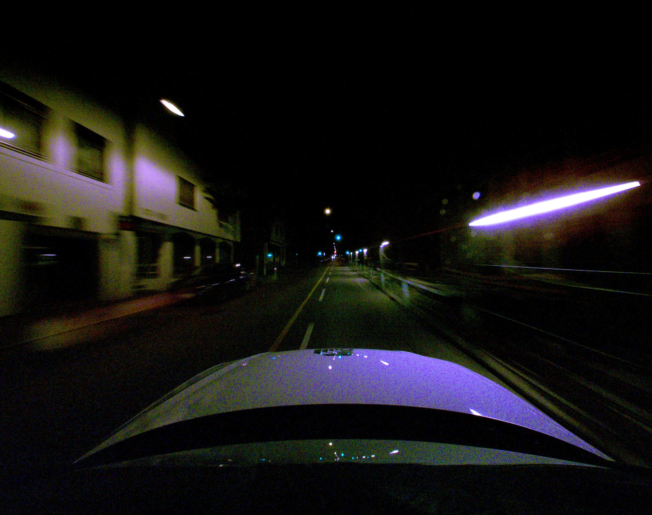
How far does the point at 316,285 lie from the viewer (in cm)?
1333

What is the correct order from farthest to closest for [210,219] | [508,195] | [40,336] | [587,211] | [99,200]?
[508,195] > [210,219] > [587,211] > [99,200] > [40,336]

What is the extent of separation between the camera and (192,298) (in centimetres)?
835

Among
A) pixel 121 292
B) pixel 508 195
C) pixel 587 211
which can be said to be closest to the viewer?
pixel 121 292

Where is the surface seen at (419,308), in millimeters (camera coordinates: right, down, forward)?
(2521, 1467, 6916)

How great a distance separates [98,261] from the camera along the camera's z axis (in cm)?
847

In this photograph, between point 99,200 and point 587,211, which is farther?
point 587,211

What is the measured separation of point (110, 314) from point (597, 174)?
19.8m

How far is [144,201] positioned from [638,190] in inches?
780

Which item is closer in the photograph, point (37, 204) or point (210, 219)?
point (37, 204)

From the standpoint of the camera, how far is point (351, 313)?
6.59 m

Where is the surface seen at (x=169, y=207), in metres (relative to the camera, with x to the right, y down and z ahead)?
(-7.58, -2.26, 11.45)

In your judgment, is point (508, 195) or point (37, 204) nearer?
point (37, 204)

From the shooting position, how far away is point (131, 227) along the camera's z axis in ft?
30.4

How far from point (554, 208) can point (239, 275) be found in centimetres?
1691

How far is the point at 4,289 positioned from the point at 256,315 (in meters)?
6.16

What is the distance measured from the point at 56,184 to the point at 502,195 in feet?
79.5

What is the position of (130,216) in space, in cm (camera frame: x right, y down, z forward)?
(-792, -155, 968)

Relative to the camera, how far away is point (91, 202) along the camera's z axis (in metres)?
8.32

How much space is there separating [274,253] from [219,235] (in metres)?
16.4

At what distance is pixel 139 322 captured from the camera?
630 centimetres

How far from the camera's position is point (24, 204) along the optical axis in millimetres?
6400

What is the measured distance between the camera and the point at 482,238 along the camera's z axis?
20131mm
